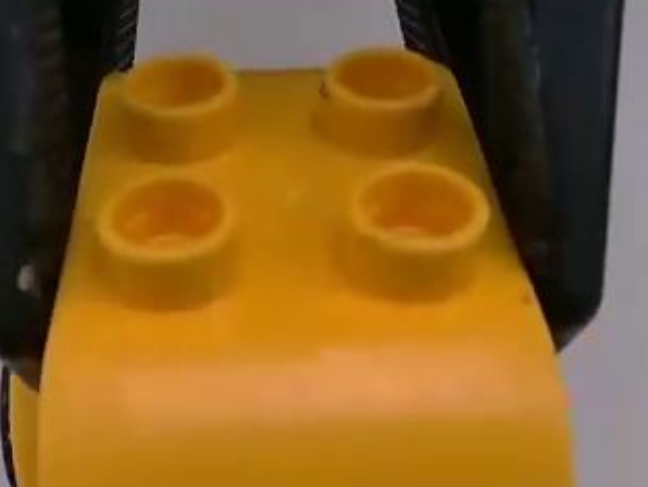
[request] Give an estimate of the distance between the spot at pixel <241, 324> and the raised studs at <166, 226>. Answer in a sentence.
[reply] Measured point to point, the spot at pixel <241, 324> and the raised studs at <166, 226> are 1.1 centimetres apart.
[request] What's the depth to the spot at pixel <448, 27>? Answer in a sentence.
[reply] In camera coordinates, the spot at pixel <448, 27> has a depth of 9.7 centimetres.
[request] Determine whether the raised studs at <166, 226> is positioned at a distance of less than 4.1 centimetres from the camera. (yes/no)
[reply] No.
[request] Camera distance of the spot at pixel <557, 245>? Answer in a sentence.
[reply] The camera sees the spot at pixel <557, 245> at a depth of 5.8 centimetres.
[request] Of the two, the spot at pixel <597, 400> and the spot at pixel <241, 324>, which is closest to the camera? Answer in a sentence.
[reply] Measured from the camera, the closer of the spot at pixel <597, 400> and the spot at pixel <241, 324> is the spot at pixel <241, 324>.
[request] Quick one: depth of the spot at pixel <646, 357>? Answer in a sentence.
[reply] The distance between the lens and the spot at pixel <646, 357> is 13.2 centimetres.
